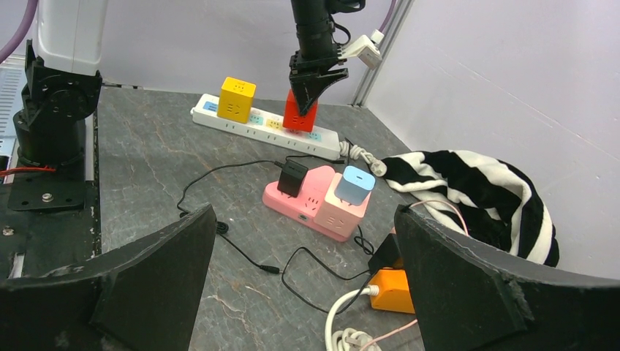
Input: Work out how far pixel column 128, row 153 is from the camera's viewpoint.
Output: 493 millimeters.
Input: Work out how far pixel column 276, row 78 is from the camera's viewpoint.
Output: 855 millimeters.
Input: Work out how far pixel column 188, row 44 is from the camera's viewpoint.
Output: 704 millimeters.
